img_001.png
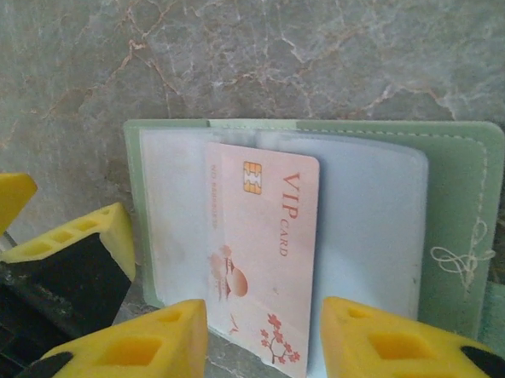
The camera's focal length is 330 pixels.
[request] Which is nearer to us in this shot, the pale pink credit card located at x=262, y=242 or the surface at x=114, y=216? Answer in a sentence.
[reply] Comparing the pale pink credit card located at x=262, y=242 and the surface at x=114, y=216, the smaller distance from the camera belongs to the pale pink credit card located at x=262, y=242.
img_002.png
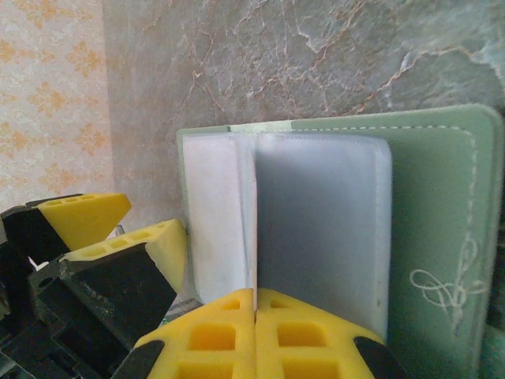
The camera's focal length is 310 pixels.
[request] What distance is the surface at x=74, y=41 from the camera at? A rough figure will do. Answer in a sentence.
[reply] The camera sees the surface at x=74, y=41 at a depth of 21 inches.
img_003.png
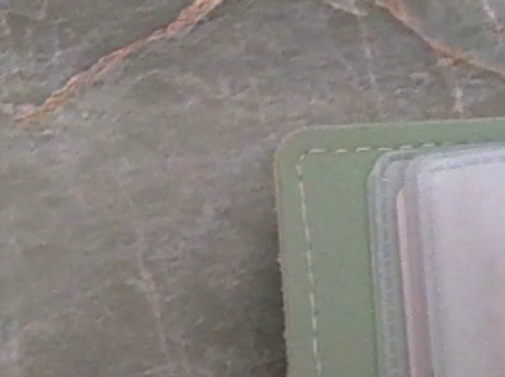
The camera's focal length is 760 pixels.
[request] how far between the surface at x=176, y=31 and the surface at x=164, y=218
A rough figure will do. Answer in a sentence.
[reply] Measured point to point, the surface at x=176, y=31 and the surface at x=164, y=218 are 1 inch apart.
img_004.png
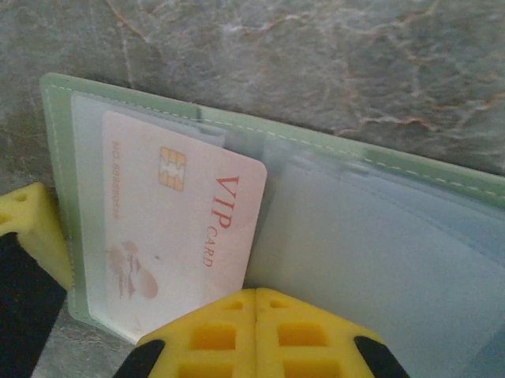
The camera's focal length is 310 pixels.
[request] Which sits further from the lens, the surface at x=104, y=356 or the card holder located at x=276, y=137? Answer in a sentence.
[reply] For the card holder located at x=276, y=137 versus the surface at x=104, y=356, the deeper object is the surface at x=104, y=356.
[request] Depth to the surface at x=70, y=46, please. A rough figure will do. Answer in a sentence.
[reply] From the viewpoint of this photo, the surface at x=70, y=46 is 4 inches away.
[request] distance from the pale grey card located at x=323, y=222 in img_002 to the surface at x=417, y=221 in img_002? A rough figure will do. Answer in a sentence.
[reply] As the crow flies, the pale grey card located at x=323, y=222 in img_002 to the surface at x=417, y=221 in img_002 is 1 inch.
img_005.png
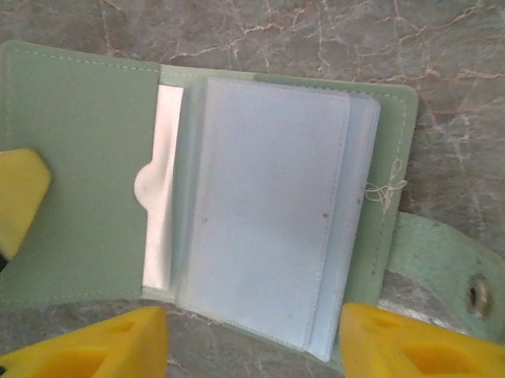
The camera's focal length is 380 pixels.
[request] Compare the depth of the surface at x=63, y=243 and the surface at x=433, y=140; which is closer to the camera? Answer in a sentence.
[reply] In the depth comparison of the surface at x=63, y=243 and the surface at x=433, y=140, the closer one is the surface at x=433, y=140.
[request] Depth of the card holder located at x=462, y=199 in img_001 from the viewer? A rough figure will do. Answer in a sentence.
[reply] In camera coordinates, the card holder located at x=462, y=199 in img_001 has a depth of 3 inches.
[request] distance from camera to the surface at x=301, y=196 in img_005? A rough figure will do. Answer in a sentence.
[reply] Relative to the camera, the surface at x=301, y=196 in img_005 sits at a depth of 5 inches.
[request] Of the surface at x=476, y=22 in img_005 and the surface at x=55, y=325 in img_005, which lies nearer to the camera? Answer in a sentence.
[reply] Between the surface at x=476, y=22 in img_005 and the surface at x=55, y=325 in img_005, the one that comes first in depth is the surface at x=476, y=22 in img_005.
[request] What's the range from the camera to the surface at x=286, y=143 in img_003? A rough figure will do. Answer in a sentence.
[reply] The camera's distance to the surface at x=286, y=143 in img_003 comes out to 4 inches.
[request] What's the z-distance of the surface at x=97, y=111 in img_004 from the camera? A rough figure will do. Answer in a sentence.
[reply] Measured from the camera, the surface at x=97, y=111 in img_004 is 4 inches away.
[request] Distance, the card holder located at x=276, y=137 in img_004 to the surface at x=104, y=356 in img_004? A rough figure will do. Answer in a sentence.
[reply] The surface at x=104, y=356 in img_004 lies at a distance from the card holder located at x=276, y=137 in img_004 of about 6 inches.
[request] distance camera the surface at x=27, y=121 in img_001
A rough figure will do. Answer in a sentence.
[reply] The camera depth at the surface at x=27, y=121 in img_001 is 12 inches.
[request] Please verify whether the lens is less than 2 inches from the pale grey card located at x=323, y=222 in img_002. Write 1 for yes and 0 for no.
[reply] 0
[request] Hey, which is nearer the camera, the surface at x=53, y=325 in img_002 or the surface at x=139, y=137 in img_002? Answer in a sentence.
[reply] Between the surface at x=139, y=137 in img_002 and the surface at x=53, y=325 in img_002, the nearer to the camera turns out to be the surface at x=53, y=325 in img_002.
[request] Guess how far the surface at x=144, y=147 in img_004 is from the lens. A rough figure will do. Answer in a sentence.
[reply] The surface at x=144, y=147 in img_004 appears at a camera distance of 4 inches.
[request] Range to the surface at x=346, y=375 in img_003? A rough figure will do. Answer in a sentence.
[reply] Seen from the camera, the surface at x=346, y=375 in img_003 lies at a depth of 4 inches.
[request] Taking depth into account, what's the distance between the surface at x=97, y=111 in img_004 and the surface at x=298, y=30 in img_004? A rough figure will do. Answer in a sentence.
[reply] Going straight from the surface at x=97, y=111 in img_004 to the surface at x=298, y=30 in img_004 covers 3 inches.
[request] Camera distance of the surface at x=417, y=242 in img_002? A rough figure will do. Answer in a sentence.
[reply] The z-distance from the camera to the surface at x=417, y=242 in img_002 is 3 inches.
